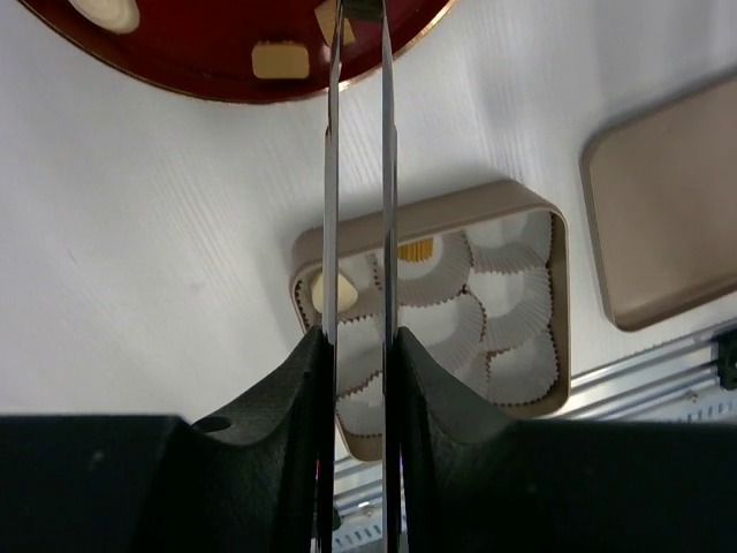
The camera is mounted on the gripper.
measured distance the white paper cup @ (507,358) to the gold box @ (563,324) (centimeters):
6.2
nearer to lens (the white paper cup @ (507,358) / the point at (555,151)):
point at (555,151)
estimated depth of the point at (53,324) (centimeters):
33.4
